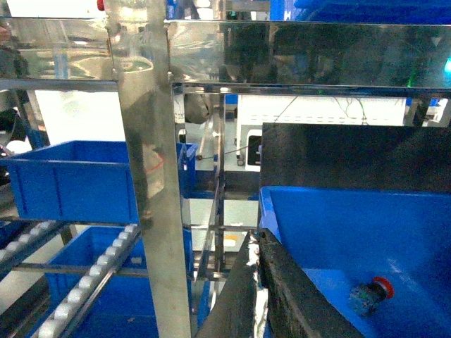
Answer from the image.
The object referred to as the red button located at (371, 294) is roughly 82 mm long.
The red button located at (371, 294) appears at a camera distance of 459 mm.
